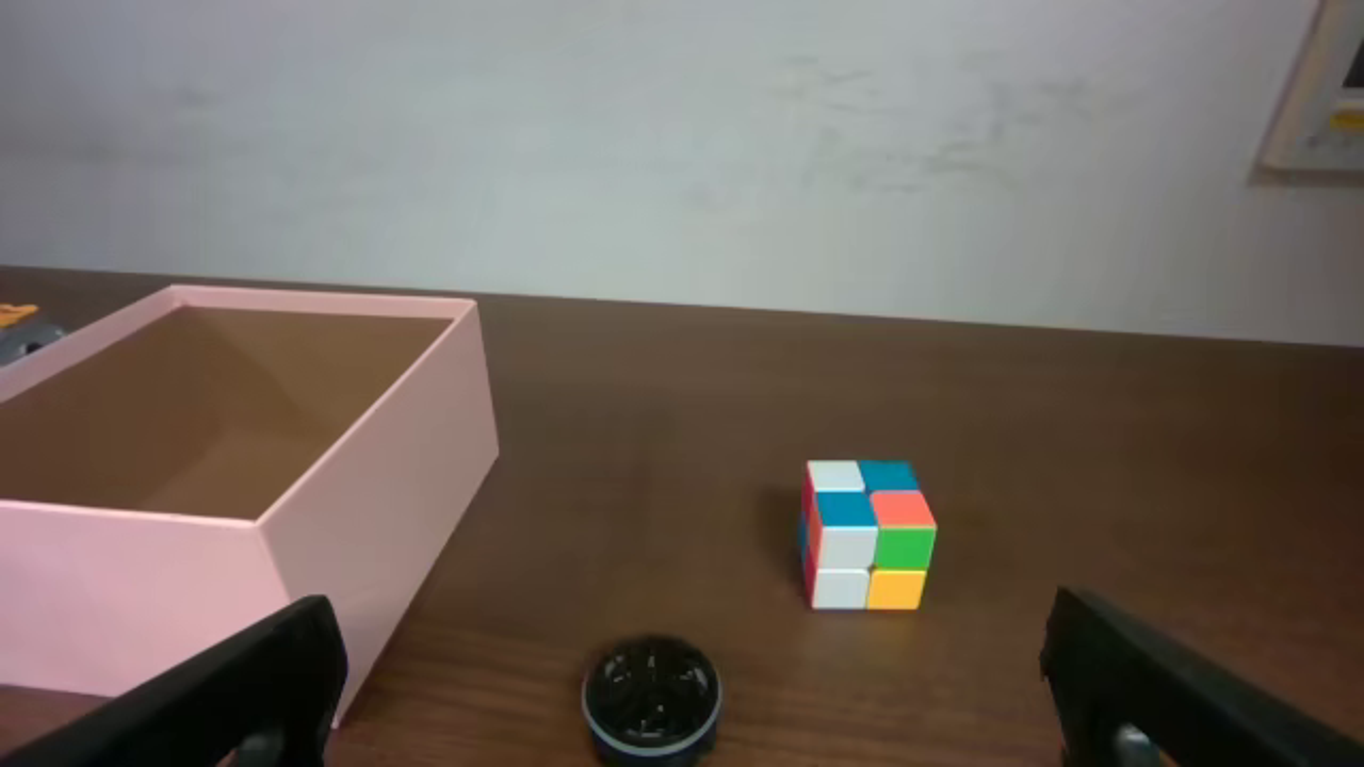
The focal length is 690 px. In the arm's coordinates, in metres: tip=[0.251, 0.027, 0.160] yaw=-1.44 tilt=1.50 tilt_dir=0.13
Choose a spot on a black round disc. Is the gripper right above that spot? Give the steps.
Black round disc: pixel (648, 697)
Spot straight below the gripper: below the image
Gap right in the image: about -0.010 m
Gap up in the image: about 0.102 m
Image right, in the arm's axes = (cos(yaw), sin(yaw)) = (cos(-1.44), sin(-1.44)) = (0.130, -0.991)
Image up, in the arm's axes = (-sin(yaw), cos(yaw)) = (0.991, 0.130)
Move = gap right * image right + gap up * image up = -0.010 * (0.130, -0.991) + 0.102 * (0.991, 0.130) = (0.100, 0.023) m
Target = tip + move = (0.251, 0.027) + (0.100, 0.023) = (0.351, 0.050) m
Distance to move = sqrt(0.100^2 + 0.023^2) = 0.103 m
Lined up (within 0.02 m)? 0.103 >= 0.02, so no
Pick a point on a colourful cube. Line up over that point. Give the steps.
Colourful cube: pixel (868, 535)
Spot straight below the gripper: below the image
Gap right in the image: about 0.082 m
Gap up in the image: about 0.163 m
Image right, in the arm's axes = (cos(yaw), sin(yaw)) = (cos(-1.44), sin(-1.44)) = (0.130, -0.991)
Image up, in the arm's axes = (-sin(yaw), cos(yaw)) = (0.991, 0.130)
Move = gap right * image right + gap up * image up = 0.082 * (0.130, -0.991) + 0.163 * (0.991, 0.130) = (0.172, -0.060) m
Target = tip + move = (0.251, 0.027) + (0.172, -0.060) = (0.423, -0.033) m
Distance to move = sqrt(0.172^2 + (-0.060)^2) = 0.182 m
Lined up already (within 0.02 m)? 0.182 >= 0.02, so no
